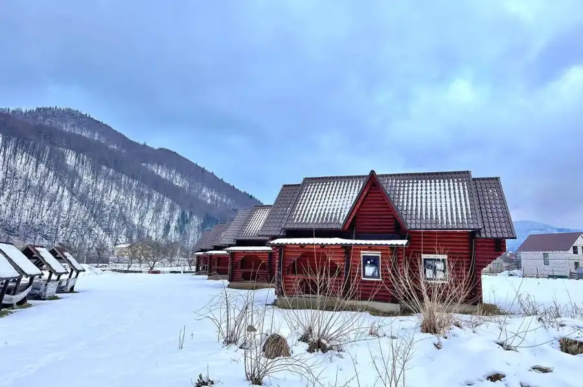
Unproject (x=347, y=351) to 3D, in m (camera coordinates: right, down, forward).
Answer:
(1.24, 3.50, 7.49)

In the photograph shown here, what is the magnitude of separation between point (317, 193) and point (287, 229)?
304 cm

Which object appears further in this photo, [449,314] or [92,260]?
[92,260]

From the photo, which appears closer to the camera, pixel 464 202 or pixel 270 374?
pixel 270 374

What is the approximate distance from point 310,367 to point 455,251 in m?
11.7

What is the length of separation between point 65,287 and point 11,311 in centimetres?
806

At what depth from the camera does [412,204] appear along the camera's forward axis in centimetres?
1694

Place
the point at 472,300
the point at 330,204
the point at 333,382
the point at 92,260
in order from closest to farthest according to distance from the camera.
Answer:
the point at 333,382
the point at 472,300
the point at 330,204
the point at 92,260

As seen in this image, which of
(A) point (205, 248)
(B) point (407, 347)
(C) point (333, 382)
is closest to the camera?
(C) point (333, 382)

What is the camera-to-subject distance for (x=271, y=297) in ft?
64.6

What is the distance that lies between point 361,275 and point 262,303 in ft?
16.6

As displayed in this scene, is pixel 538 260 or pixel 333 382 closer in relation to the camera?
pixel 333 382

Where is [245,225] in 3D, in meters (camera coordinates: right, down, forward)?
(-3.81, 2.65, 28.20)

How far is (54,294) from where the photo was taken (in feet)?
57.8

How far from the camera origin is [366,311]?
1412 cm

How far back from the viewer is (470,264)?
601 inches

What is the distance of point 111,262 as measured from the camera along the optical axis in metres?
77.1

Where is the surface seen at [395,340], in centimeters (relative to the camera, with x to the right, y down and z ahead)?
(256, 362, 833)

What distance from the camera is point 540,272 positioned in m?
50.9

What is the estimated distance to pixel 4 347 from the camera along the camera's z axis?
25.4ft

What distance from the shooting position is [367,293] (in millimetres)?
15766

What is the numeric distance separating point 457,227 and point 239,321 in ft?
37.4

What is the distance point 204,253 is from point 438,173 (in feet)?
79.3
